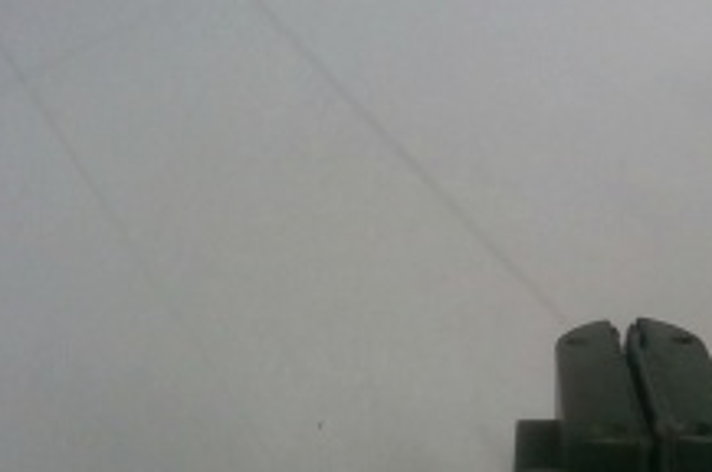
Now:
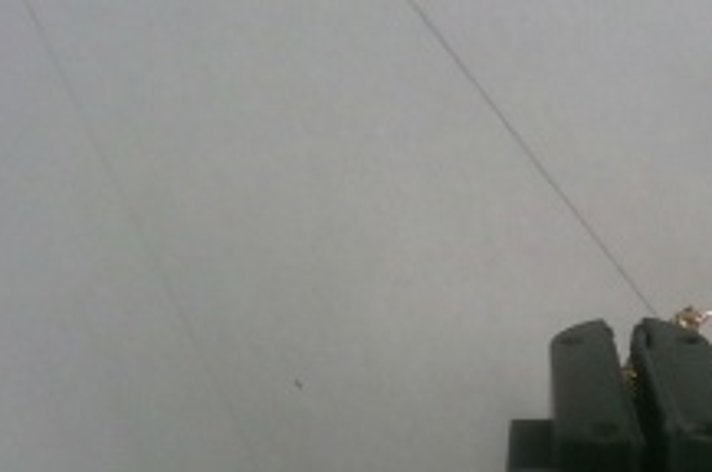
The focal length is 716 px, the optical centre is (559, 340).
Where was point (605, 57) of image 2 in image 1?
[529, 167]
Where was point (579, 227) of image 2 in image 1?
[521, 292]
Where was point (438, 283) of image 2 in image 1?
[416, 344]
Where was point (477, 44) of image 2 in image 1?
[429, 165]
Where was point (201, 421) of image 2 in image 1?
[232, 469]
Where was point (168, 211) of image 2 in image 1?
[190, 310]
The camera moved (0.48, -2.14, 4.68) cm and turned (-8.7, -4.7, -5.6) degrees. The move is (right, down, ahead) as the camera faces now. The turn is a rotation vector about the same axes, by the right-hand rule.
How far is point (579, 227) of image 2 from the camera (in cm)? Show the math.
Match in image 1: (521, 292)
Lens distortion: small
Without the rotation = (521, 292) rotated by (8.7, 4.7, 5.6) degrees = (590, 180)
Disparity in y = 180 - 227 = -47 px
Pixels from centre = 180 - 340 = -160 px
Depth = (focal length × move down - pixels from centre × move ahead) / disparity = (716 × (-2.14) - (-160) × 4.68) / (-47) = (-1532.24 - (-748.8)) / (-47) = -783.44 / (-47) = 16.7 cm
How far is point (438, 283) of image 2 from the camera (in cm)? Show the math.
Match in image 1: (416, 344)
Lens distortion: small
Without the rotation = (416, 344) rotated by (8.7, 4.7, 5.6) degrees = (481, 224)
Disparity in y = 224 - 283 = -59 px
Pixels from centre = 224 - 340 = -116 px
Depth = (focal length × move down - pixels from centre × move ahead) / disparity = (716 × (-2.14) - (-116) × 4.68) / (-59) = (-1532.24 - (-542.88)) / (-59) = -989.36 / (-59) = 16.8 cm
